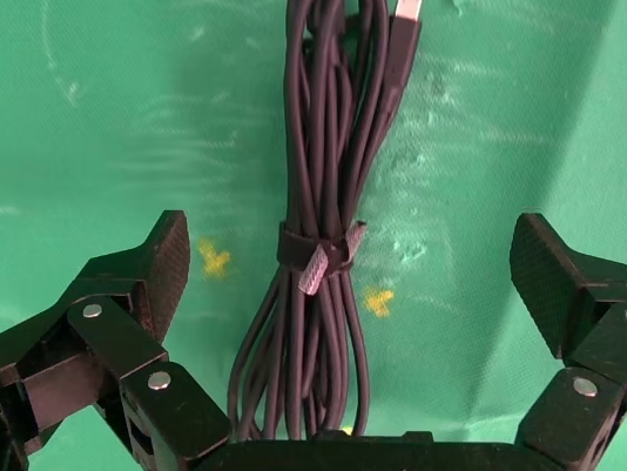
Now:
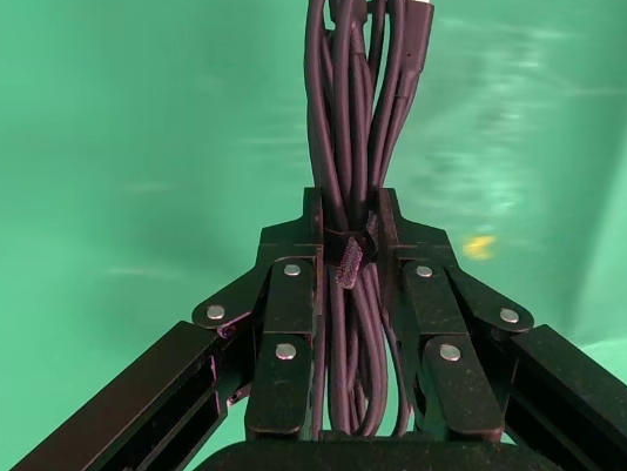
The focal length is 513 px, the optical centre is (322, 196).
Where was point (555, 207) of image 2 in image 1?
[466, 263]
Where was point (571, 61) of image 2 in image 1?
[491, 101]
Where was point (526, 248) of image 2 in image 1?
[432, 307]
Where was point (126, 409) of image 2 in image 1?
on the gripper
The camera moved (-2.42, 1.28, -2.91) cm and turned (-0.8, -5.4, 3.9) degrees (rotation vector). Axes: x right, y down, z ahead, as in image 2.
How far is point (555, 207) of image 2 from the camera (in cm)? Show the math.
Match in image 1: (466, 263)
Lens distortion: small
Corrected for the turn = (466, 263) rotated by (0.8, 5.4, -3.9) degrees = (524, 246)
Shift in y = 246 − 207 = 39 px
Pixels from centre = 246 − 196 = 50 px
Depth = (focal length × move down − pixels from centre × move ahead) ÷ shift = (513 × 1.28 − 50 × (-2.91)) ÷ 39 = (656.64 − (-145.5)) ÷ 39 = 802.14 ÷ 39 = 20.6 cm
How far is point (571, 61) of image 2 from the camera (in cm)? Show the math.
Match in image 1: (491, 101)
Lens distortion: small
Corrected for the turn = (491, 101) rotated by (0.8, 5.4, -3.9) degrees = (540, 77)
Shift in x = 540 − 571 = -31 px
Pixels from centre = 540 − 322 = 218 px
Depth = (focal length × move right − pixels from centre × move ahead) ÷ shift = (513 × (-2.42) − 218 × (-2.91)) ÷ (-31) = (-1241.46 − (-634.38)) ÷ (-31) = -607.08 ÷ (-31) = 19.6 cm
